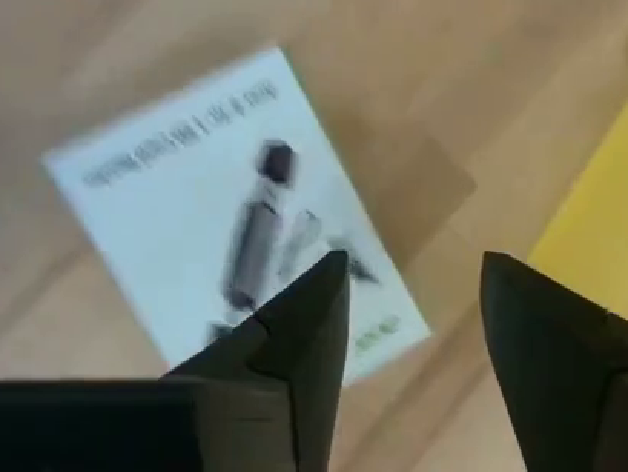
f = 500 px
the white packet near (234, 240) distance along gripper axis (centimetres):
5.7
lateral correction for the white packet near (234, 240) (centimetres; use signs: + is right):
-5.9
